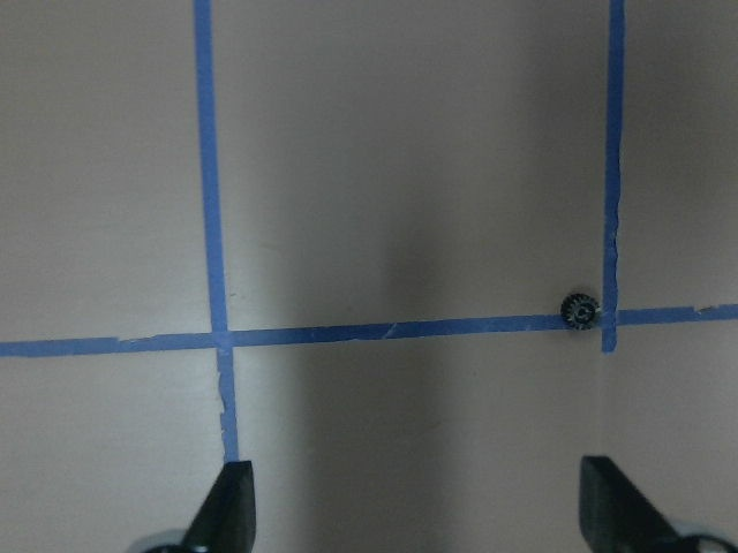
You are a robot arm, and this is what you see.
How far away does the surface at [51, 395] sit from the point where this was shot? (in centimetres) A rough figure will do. ~33 cm
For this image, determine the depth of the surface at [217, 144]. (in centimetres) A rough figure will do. ~32 cm
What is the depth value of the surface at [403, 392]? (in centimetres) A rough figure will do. ~34 cm
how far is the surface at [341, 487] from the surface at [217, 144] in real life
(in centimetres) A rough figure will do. ~23 cm
